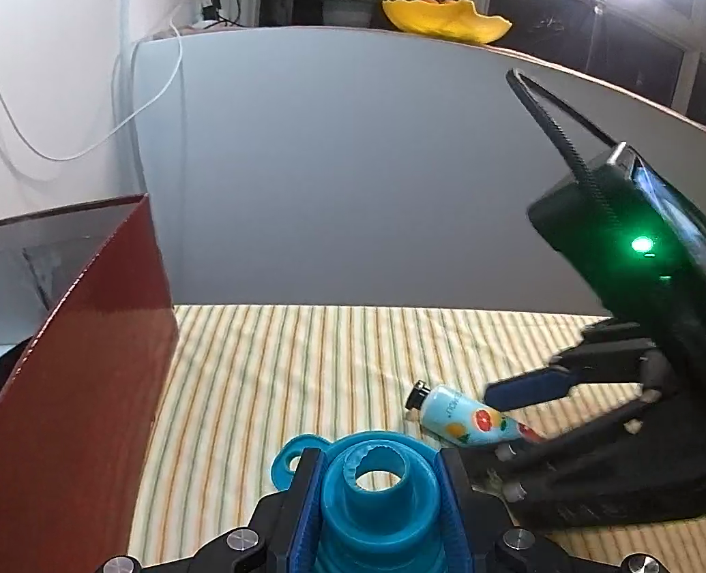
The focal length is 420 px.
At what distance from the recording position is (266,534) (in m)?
0.075

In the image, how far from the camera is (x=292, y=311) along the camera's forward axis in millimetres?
285

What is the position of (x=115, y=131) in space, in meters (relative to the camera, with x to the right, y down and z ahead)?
(-0.324, -0.224, 0.484)

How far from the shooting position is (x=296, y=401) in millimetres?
219

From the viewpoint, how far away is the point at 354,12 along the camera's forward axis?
0.951 m

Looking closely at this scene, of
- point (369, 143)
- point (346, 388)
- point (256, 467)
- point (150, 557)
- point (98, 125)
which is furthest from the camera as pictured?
point (369, 143)

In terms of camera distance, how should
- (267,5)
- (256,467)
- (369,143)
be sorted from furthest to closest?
(267,5)
(369,143)
(256,467)

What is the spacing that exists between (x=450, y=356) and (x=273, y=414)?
11.4cm

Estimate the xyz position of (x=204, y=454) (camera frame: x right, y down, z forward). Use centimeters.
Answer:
(-7.5, 8.1, 18.7)

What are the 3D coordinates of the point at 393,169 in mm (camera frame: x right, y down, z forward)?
(55, -170, 587)

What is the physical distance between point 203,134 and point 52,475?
1.749ft

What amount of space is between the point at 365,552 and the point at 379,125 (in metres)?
0.548

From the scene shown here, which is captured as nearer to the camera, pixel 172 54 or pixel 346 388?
pixel 346 388

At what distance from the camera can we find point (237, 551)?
2.65 inches

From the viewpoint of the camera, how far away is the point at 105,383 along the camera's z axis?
5.92 inches

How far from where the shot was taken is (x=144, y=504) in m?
0.160

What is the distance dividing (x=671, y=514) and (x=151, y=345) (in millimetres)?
245

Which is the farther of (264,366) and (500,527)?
(264,366)

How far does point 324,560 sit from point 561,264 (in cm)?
70.9

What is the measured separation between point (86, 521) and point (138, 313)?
0.106 metres

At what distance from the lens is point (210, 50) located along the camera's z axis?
1.572ft

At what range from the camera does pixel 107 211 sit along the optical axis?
204 mm

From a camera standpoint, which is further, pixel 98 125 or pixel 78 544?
pixel 98 125
